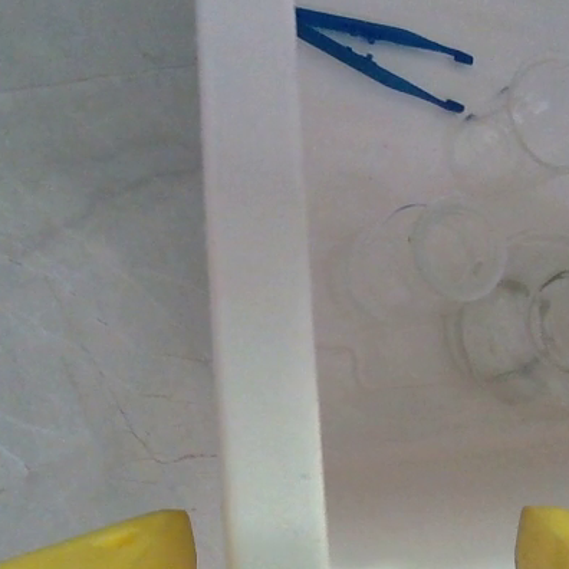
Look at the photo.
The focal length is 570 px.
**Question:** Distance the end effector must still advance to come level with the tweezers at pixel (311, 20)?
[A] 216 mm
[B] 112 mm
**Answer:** [A] 216 mm

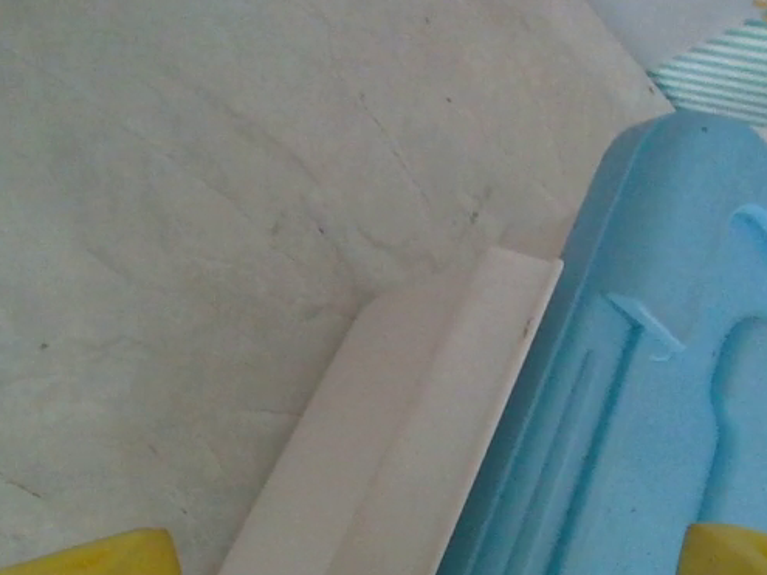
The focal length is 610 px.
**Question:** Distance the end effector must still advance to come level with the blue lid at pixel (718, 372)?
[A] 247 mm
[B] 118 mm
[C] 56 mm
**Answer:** [C] 56 mm

